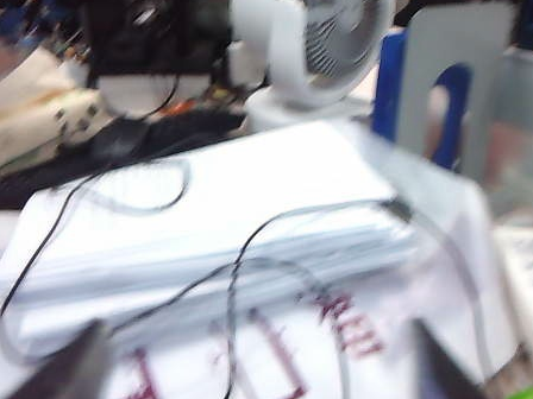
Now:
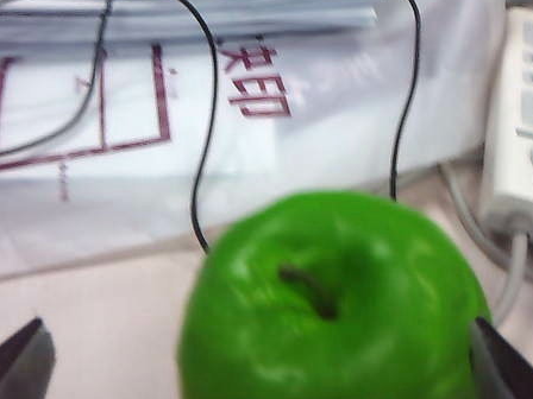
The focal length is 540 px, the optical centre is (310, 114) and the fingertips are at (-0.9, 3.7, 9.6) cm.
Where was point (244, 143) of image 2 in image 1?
[367, 381]
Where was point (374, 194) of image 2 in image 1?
out of view
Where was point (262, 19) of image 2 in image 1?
[334, 271]
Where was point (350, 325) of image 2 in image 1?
out of view
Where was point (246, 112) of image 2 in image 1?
[357, 353]
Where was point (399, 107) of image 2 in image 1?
[467, 323]
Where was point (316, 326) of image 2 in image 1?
out of view
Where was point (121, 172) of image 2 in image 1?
out of view
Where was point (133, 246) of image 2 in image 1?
out of view
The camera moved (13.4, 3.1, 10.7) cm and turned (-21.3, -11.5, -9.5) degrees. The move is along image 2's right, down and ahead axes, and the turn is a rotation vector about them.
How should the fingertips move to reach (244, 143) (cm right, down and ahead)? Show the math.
In image 1: (367, 381)
Lens distortion: small
Corrected for the turn = (367, 381) rotated by (21.3, 11.5, 9.5) degrees = (442, 180)
Shift in x = 442 - 244 = 198 px
Pixels from centre = 442 - 310 = 132 px
Depth = (focal length · move right - pixels from centre · move ahead) / shift = (540 · 13.4 - 132 · 10.7) / 198 = (7236 - 1412.4) / 198 = 5823.6 / 198 = 29.4 cm
Right of the camera = (x - centre x) · depth / focal length = (244 - 310) · 29.4 / 540 = -3.6 cm
Down from the camera = (y - centre y) · depth / focal length = (143 - 114) · 29.4 / 540 = 1.6 cm
From the fingertips = (right, down, depth) - fingertips = (-3.6, 1.6, 29.4) - (-0.9, 3.7, 9.6) = (-2.7, -2.1, 19.8) cm
Between the fingers? no
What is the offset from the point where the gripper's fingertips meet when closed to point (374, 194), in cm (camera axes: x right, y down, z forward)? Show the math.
In image 1: out of view, so can't triangulate
Estimated depth ≈ 29.4 cm
Right of the camera = (x - centre x) · depth / focal length = (374 - 310) · 29.4 / 540 = 3.5 cm
Down from the camera = (y - centre y) · depth / focal length = (194 - 114) · 29.4 / 540 = 4.4 cm
From the fingertips = (right, down, depth) - fingertips = (3.5, 4.4, 29.4) - (-0.9, 3.7, 9.6) = (4.4, 0.7, 19.8) cm
Between the fingers? no
